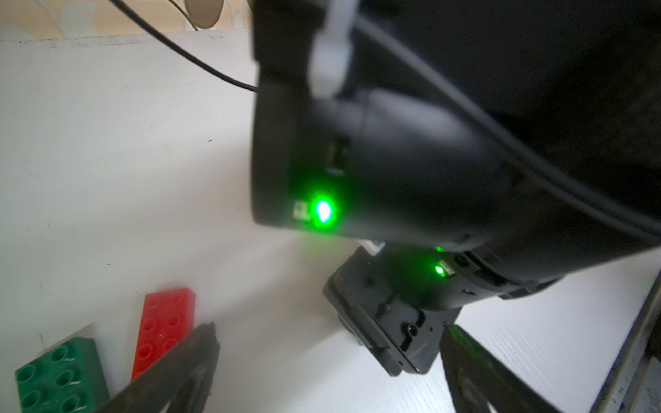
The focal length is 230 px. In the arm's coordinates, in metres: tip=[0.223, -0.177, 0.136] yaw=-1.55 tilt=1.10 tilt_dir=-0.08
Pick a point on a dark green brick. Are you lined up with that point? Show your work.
Dark green brick: pixel (60, 383)
Spot straight below the gripper: (301, 358)
Offset right in the picture ≈ -0.157 m
Offset up in the picture ≈ -0.015 m
Picture right, in the arm's axes = (cos(yaw), sin(yaw)) = (cos(-1.55), sin(-1.55)) = (0.021, -1.000)
Picture up, in the arm's axes = (-sin(yaw), cos(yaw)) = (1.000, 0.021)
Move = offset right × picture right + offset up × picture up = -0.157 × (0.021, -1.000) + (-0.015) × (1.000, 0.021) = (-0.018, 0.157) m
Target = tip + move = (0.223, -0.177) + (-0.018, 0.157) = (0.205, -0.020) m
Length of the move = √((-0.018)² + 0.157²) = 0.158 m
Lined up (within 0.02 m)? 0.158 ≥ 0.02, so no
